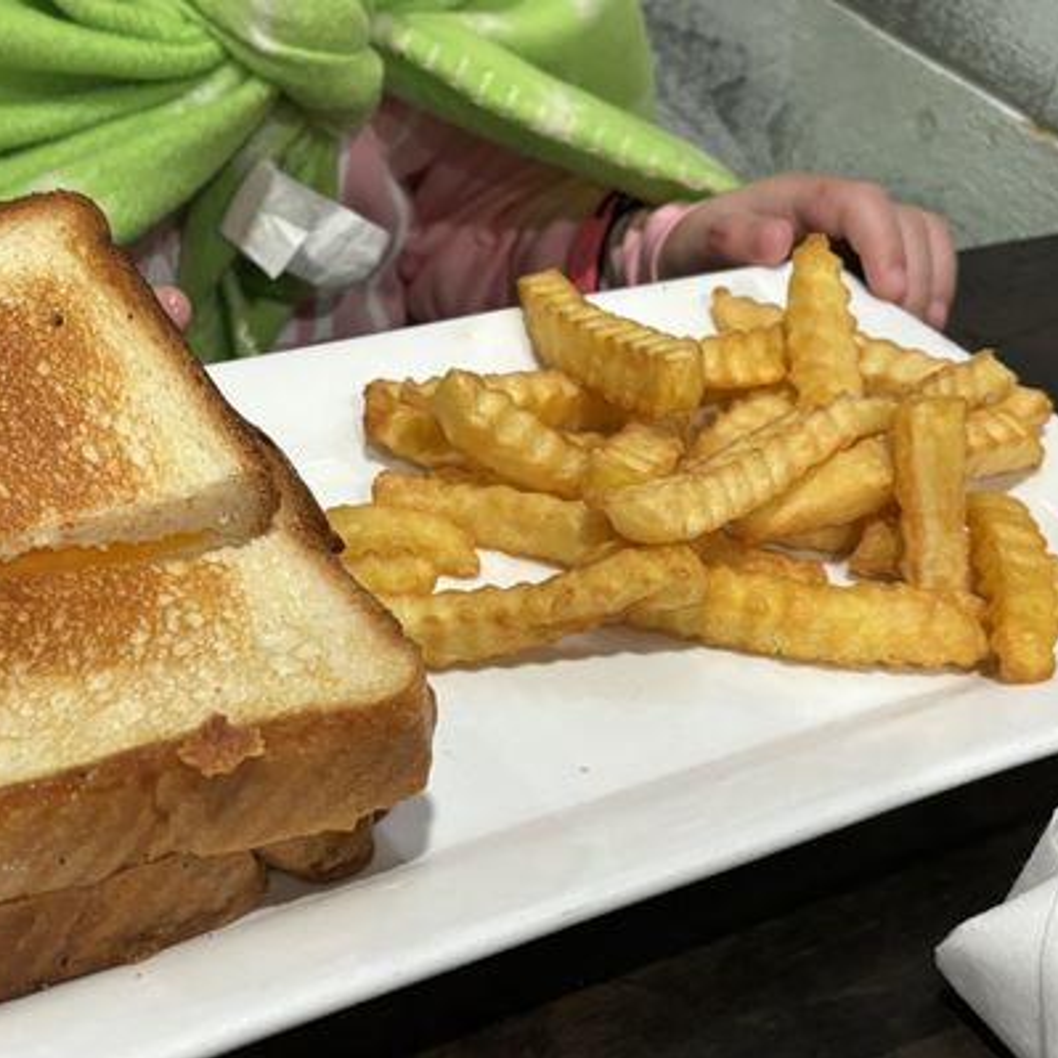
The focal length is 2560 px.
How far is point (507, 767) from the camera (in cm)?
46.6
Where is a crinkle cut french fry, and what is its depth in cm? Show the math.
Pixel: (823, 621)
Edges: (632, 608), (982, 635)
Size in pixels = sqrt((982 - 632)^2 + (635 - 608)^2) = 351 px
Physical size: about 6.6 cm
Depth = focal length * physical size / size in pixels = 2560 * 6.6 / 351 = 48.1 cm
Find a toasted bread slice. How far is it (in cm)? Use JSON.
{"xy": [25, 937], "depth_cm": 40.9}
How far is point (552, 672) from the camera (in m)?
0.49
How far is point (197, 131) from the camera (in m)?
0.60
